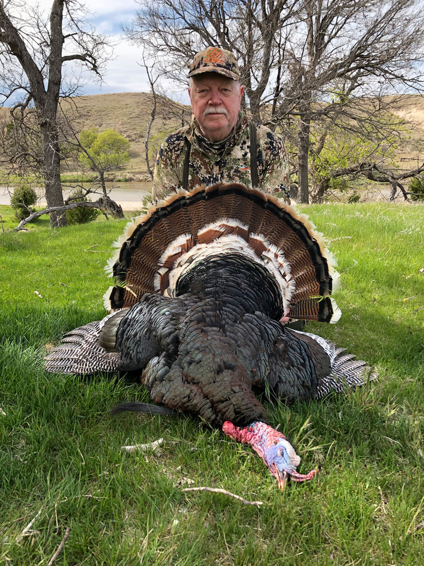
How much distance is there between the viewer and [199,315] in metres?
2.31

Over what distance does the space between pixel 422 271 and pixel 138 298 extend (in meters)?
4.02

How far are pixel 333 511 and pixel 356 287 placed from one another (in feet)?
11.3

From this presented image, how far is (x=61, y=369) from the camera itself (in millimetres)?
2736

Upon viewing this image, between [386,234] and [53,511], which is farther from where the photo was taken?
[386,234]

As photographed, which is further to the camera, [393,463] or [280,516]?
[393,463]

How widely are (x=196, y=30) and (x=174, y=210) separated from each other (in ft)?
47.8

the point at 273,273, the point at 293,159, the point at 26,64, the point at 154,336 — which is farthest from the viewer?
the point at 293,159

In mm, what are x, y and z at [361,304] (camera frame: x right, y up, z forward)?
(1748, -256, 4266)

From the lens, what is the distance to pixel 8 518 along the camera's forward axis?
162cm

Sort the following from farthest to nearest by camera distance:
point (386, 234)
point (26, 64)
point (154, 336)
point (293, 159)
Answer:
point (293, 159) > point (26, 64) > point (386, 234) > point (154, 336)

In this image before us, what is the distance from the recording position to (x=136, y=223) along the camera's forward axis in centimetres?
301

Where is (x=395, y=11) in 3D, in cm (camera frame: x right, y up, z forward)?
(717, 1062, 1429)

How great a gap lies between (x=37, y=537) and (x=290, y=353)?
1621 mm

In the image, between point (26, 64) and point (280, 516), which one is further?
point (26, 64)

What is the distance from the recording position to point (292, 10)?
529 inches

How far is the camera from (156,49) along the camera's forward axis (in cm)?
1408

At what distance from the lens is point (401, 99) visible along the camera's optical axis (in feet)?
50.9

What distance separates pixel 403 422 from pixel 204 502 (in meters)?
1.32

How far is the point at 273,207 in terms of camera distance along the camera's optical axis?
301 centimetres

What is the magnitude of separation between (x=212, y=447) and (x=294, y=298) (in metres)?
1.51

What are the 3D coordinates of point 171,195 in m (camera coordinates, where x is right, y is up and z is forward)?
(-0.34, 0.73, 3.04)

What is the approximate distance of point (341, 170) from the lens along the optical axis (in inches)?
818
